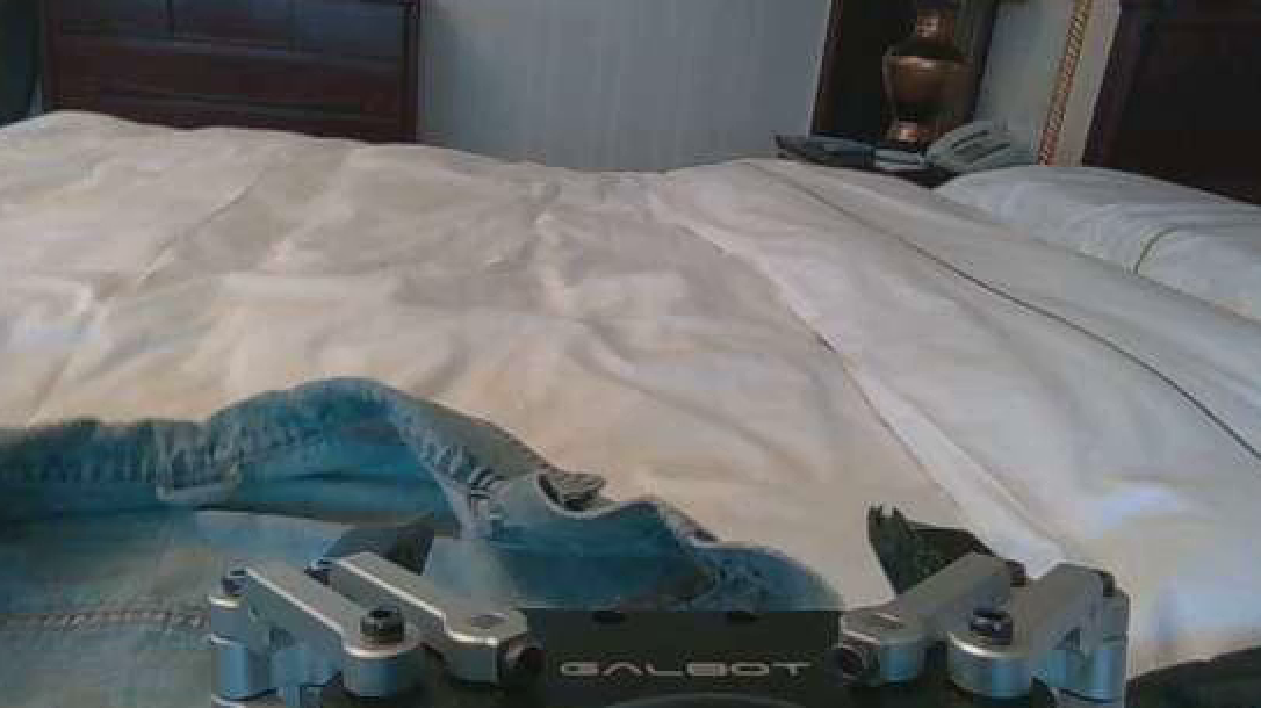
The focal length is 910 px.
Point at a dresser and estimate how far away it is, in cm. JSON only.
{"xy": [147, 38], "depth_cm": 281.8}
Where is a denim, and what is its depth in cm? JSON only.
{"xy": [49, 558], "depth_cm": 41.7}
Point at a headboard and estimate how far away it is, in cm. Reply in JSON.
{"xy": [1231, 94], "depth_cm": 165.2}
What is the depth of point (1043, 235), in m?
1.53
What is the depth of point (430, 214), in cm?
116.9
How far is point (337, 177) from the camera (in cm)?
129.4
